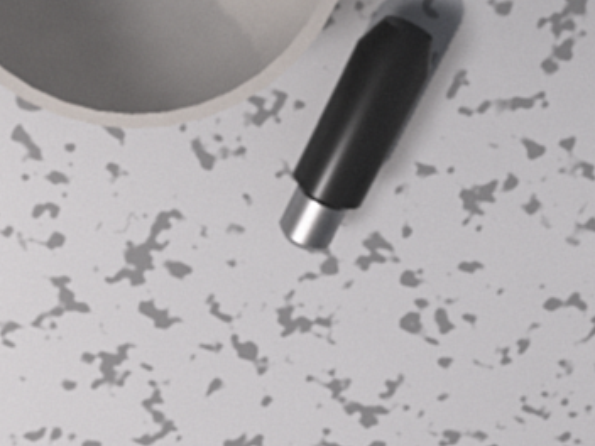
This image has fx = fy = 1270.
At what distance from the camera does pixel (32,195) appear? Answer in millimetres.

Maybe 289 mm.

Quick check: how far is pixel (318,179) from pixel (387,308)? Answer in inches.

My estimate is 2 in.

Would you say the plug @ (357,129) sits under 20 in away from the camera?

Yep

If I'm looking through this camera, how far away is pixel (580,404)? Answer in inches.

About 13 in.

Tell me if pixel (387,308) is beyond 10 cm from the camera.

Yep

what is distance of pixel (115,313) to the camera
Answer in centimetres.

I'd estimate 30 cm.

